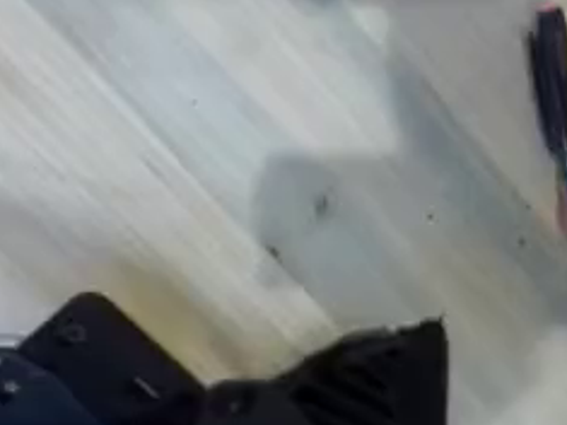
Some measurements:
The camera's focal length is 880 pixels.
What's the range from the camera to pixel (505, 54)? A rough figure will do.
13 in
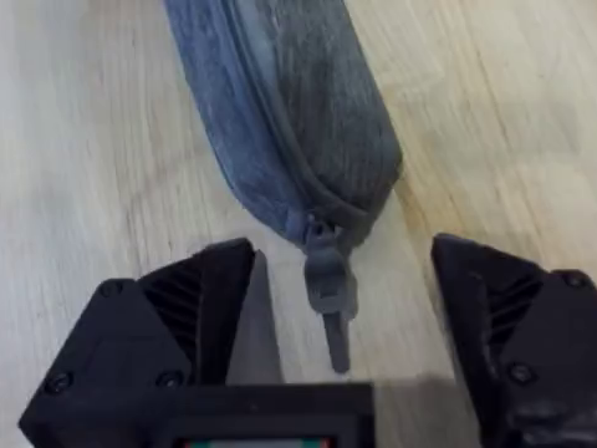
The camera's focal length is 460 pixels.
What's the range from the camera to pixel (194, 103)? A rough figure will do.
10 in
